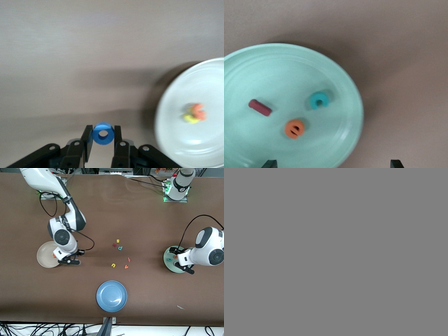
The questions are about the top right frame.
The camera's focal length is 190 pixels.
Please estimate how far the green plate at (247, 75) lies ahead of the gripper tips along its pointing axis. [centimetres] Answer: 6
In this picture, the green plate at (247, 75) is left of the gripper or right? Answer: left
